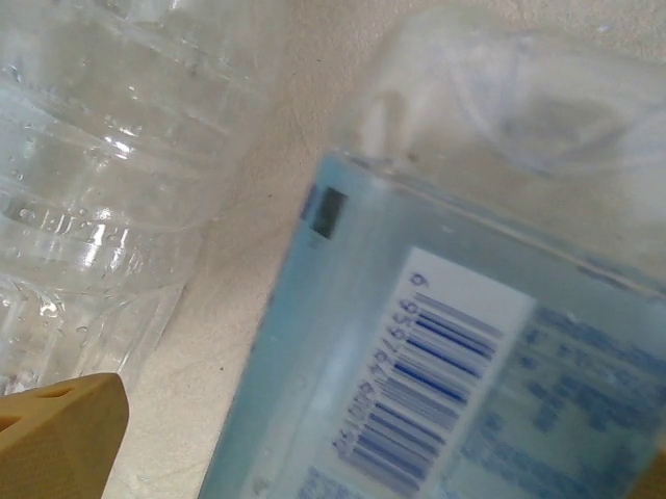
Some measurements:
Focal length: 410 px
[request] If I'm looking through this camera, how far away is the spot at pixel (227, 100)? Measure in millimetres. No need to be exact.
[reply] The camera is separated from the spot at pixel (227, 100) by 116 mm.
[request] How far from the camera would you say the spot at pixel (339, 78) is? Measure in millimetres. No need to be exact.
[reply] The distance from the camera to the spot at pixel (339, 78) is 105 mm.
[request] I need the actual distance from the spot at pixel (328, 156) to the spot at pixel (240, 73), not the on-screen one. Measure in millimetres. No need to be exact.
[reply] The distance from the spot at pixel (328, 156) to the spot at pixel (240, 73) is 35 mm.
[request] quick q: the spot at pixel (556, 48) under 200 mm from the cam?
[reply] yes
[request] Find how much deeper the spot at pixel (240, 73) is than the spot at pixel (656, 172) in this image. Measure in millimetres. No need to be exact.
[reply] Subtracting the depth of the spot at pixel (656, 172) from that of the spot at pixel (240, 73) gives 29 mm.
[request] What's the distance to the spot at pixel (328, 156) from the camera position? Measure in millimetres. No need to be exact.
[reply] The distance between the lens and the spot at pixel (328, 156) is 108 mm.
